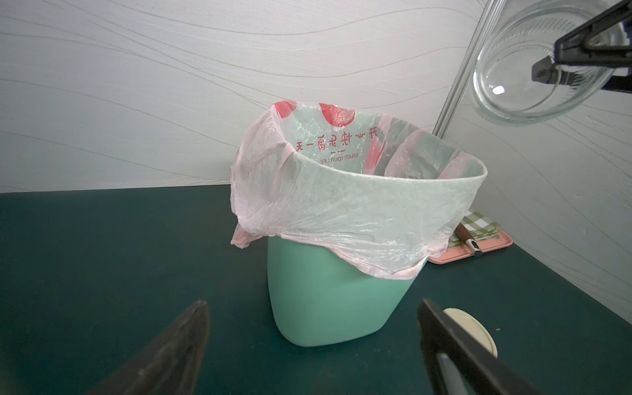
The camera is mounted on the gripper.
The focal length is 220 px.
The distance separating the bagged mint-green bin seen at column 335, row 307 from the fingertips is 17 centimeters.
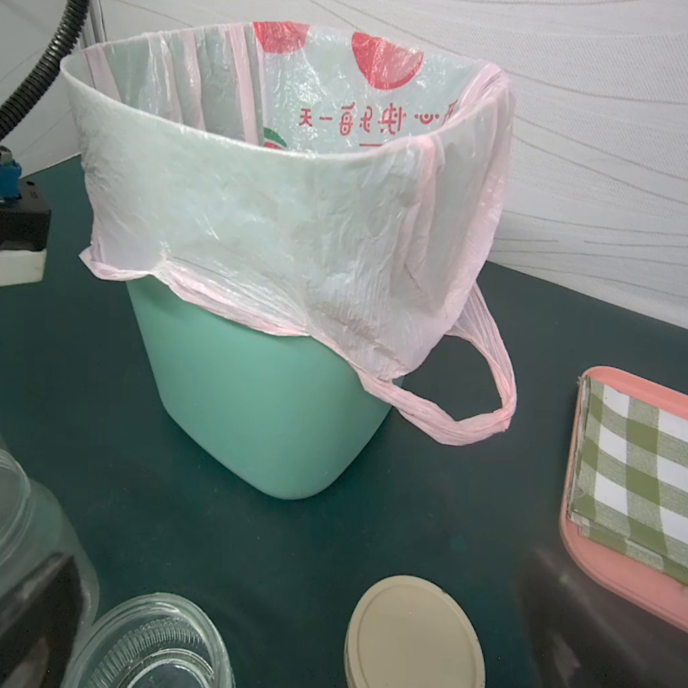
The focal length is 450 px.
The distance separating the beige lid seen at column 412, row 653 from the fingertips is 23 centimeters.
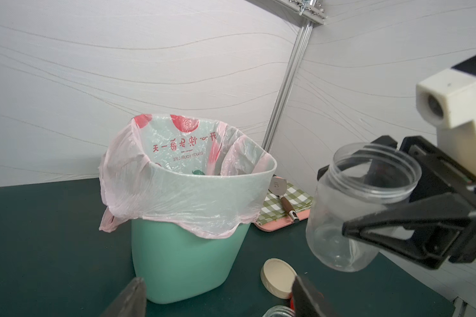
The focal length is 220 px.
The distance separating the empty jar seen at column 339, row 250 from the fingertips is 16 centimeters.
